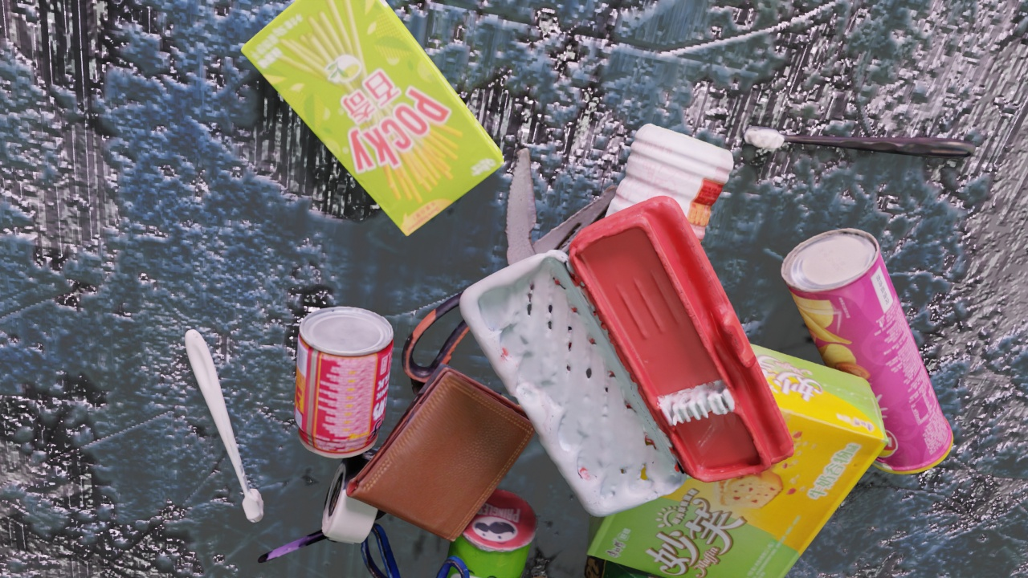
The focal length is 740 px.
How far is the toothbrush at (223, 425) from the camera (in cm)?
57.7
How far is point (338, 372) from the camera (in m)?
0.51
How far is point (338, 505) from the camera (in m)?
0.57
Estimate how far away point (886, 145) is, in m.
0.52
